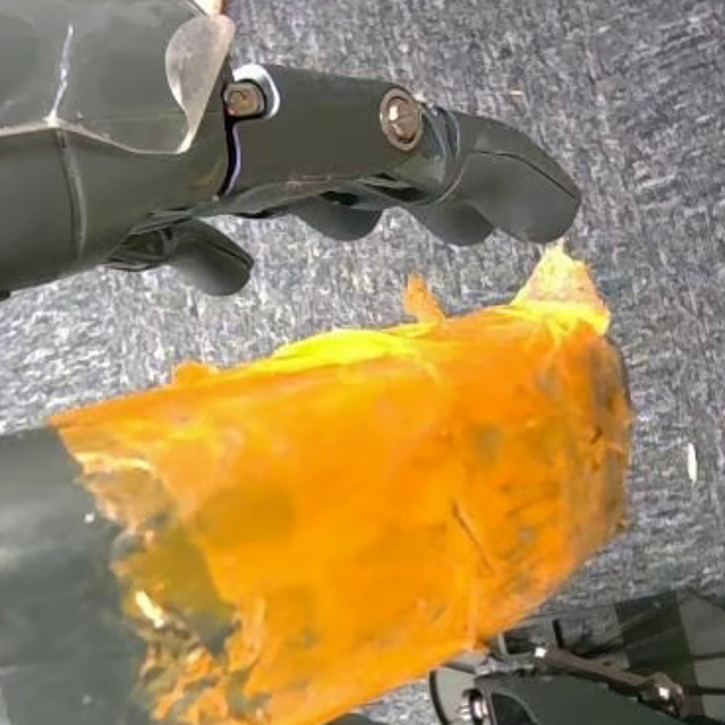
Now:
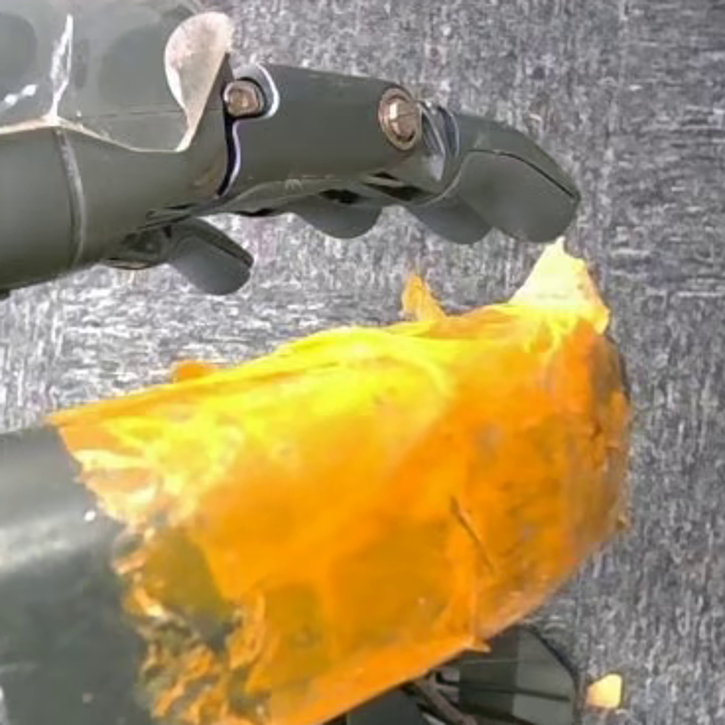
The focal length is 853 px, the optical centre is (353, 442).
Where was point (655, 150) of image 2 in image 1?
[644, 79]
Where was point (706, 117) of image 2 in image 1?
[684, 29]
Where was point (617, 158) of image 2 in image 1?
[610, 100]
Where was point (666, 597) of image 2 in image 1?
out of view
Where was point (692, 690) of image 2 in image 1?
out of view
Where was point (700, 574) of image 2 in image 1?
out of view
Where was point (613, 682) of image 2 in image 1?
out of view
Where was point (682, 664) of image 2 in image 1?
out of view
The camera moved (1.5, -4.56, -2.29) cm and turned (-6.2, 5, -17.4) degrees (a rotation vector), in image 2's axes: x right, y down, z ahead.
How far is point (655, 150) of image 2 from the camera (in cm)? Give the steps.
In image 1: (644, 79)
Lens distortion: small
With the camera's turn undone = (644, 79) rotated by (6.2, -5, 17.4) degrees = (685, 76)
Disparity in y = 76 - 150 = -74 px
Pixels from centre = 76 - 442 = -366 px
Depth = (focal length * move down - pixels from centre * move ahead) / disparity = (853 * (-4.56) - (-366) * (-2.29)) / (-74) = (-3889.68 - 838.14) / (-74) = -4727.82 / (-74) = 63.9 cm
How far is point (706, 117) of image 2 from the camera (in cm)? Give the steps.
In image 1: (684, 29)
Lens distortion: small
With the camera's turn undone = (684, 29) rotated by (6.2, -5, 17.4) degrees = (739, 40)
Disparity in y = 40 - 117 = -77 px
Pixels from centre = 40 - 442 = -402 px
Depth = (focal length * move down - pixels from centre * move ahead) / disparity = (853 * (-4.56) - (-402) * (-2.29)) / (-77) = (-3889.68 - 920.58) / (-77) = -4810.26 / (-77) = 62.5 cm
